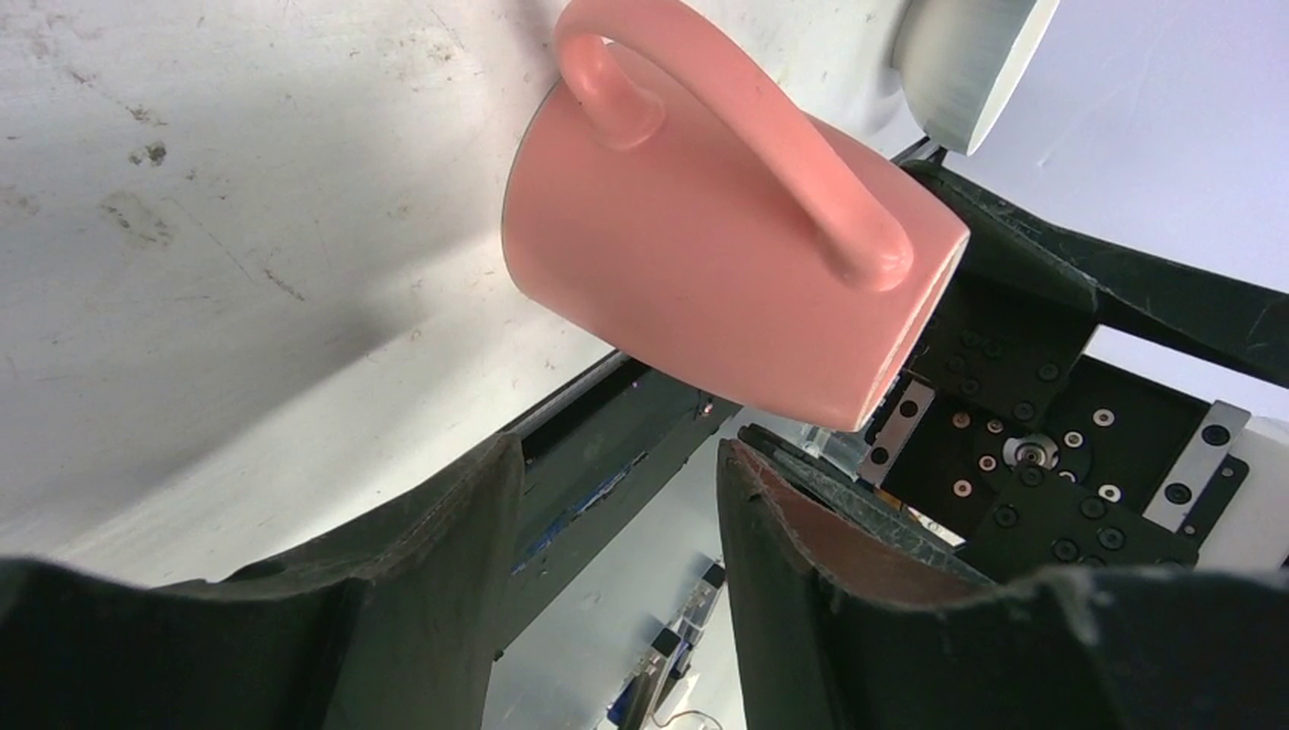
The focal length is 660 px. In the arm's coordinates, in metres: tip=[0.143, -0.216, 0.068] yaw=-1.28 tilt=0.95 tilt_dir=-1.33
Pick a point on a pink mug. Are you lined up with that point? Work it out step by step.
Pink mug: at (718, 234)
Going straight down, the gripper lands at: (426, 325)
Error right in the image ≈ 0.043 m
Error up in the image ≈ 0.030 m
Image right, in the arm's axes = (cos(yaw), sin(yaw)) = (cos(-1.28), sin(-1.28)) = (0.287, -0.958)
Image up, in the arm's axes = (-sin(yaw), cos(yaw)) = (0.958, 0.287)
Move = error right · image right + error up · image up = 0.043 · (0.287, -0.958) + 0.030 · (0.958, 0.287) = (0.041, -0.033) m
Target = tip + move = (0.143, -0.216) + (0.041, -0.033) = (0.184, -0.249) m
Length of the move = √(0.041² + (-0.033)²) = 0.053 m
Lined up (within 0.02 m)? 0.053 ≥ 0.02, so no
